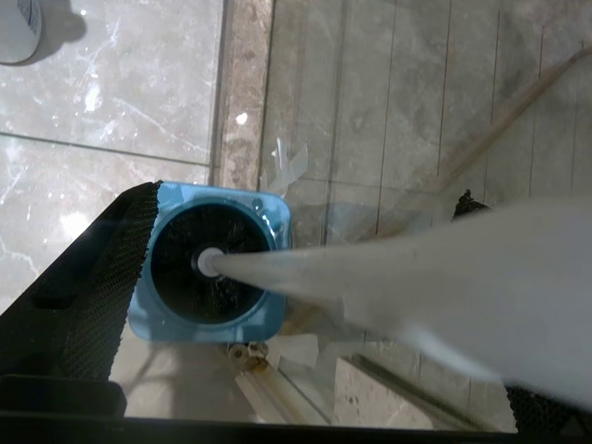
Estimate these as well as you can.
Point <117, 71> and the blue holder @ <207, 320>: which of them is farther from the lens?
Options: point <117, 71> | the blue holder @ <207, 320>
point <117, 71>
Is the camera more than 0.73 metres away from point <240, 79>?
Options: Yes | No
No
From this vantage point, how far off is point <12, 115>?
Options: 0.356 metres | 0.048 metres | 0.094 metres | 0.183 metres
0.356 metres
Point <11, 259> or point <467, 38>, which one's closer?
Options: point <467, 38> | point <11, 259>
point <11, 259>
